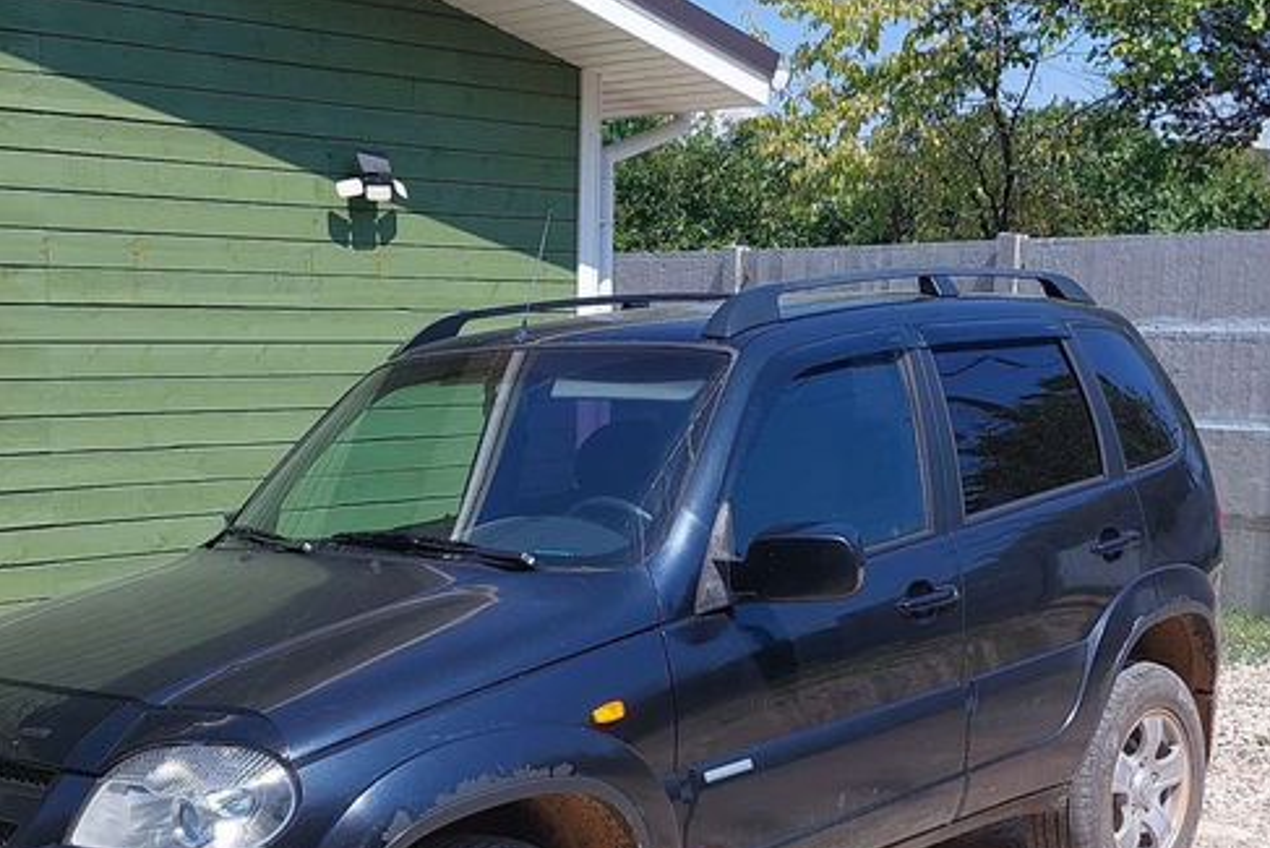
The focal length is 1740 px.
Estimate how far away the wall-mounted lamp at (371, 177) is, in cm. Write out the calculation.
Opposite edges: (335, 190), (408, 190)
Real size ≈ 31.3 cm
Apparent size = 408 - 335 = 73 px
Depth = focal length * real size / apparent size = 1740 * 31.3 / 73 = 746.1 cm
